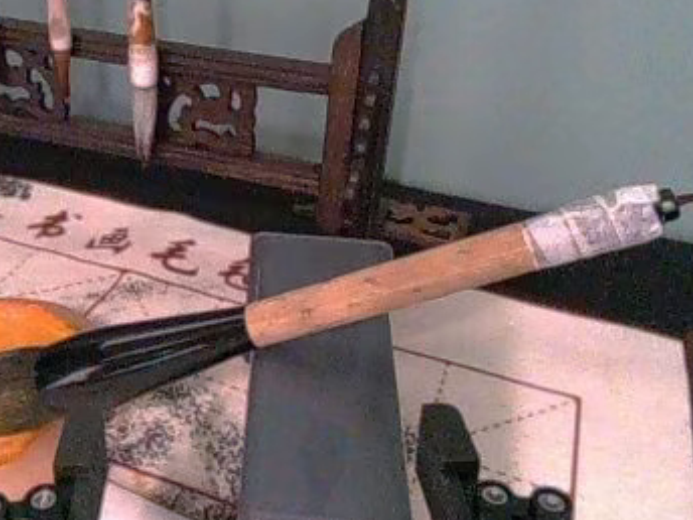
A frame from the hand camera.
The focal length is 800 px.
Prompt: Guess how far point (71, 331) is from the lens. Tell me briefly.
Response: 300 millimeters from the camera.

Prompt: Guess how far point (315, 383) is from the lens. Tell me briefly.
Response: Estimated at 236 millimeters.

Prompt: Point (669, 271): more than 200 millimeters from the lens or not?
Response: yep

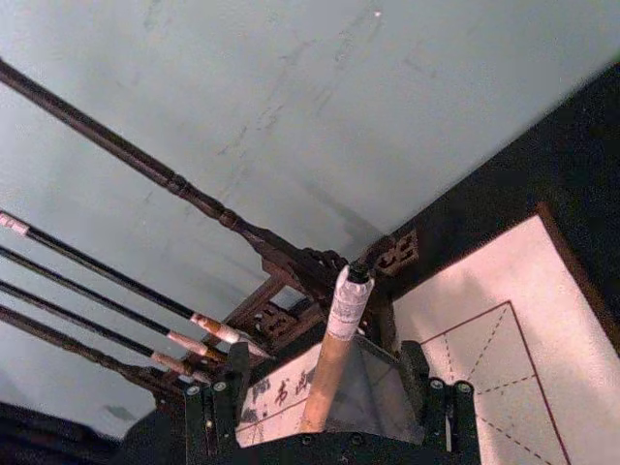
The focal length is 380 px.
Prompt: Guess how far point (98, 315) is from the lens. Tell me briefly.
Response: 573 millimeters from the camera.

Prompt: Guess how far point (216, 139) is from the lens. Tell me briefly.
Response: Estimated at 355 millimeters.

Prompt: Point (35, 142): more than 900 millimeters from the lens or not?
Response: nope

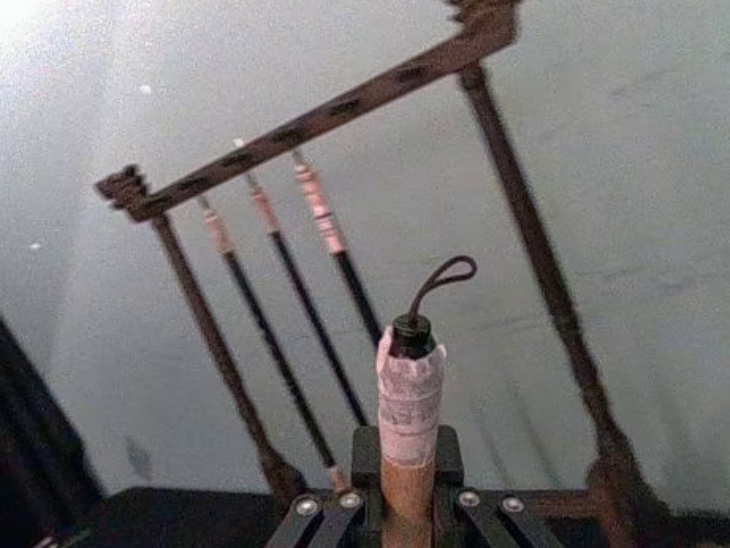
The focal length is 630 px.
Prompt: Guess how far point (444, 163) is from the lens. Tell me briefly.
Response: 424 millimeters from the camera.

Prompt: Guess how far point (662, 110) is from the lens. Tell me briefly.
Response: Estimated at 333 millimeters.

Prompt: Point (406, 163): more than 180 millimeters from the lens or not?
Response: yep

